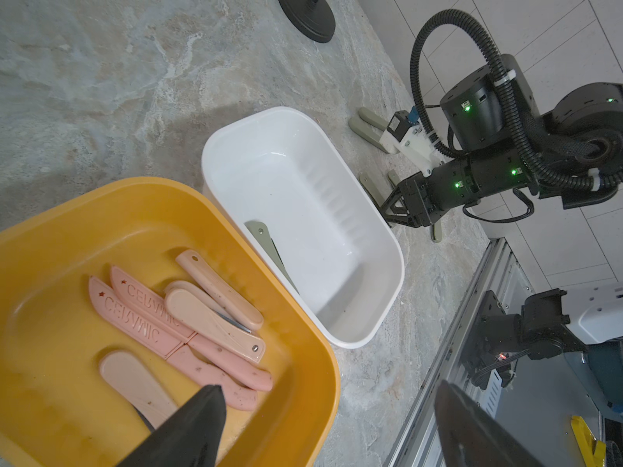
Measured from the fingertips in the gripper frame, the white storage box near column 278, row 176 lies 7.0 cm to the left, 0.7 cm up and 26.8 cm forward.
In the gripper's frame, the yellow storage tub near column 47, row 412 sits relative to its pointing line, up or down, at 8.0 cm down.
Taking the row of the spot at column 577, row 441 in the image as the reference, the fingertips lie above it.
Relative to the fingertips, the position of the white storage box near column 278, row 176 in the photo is higher.
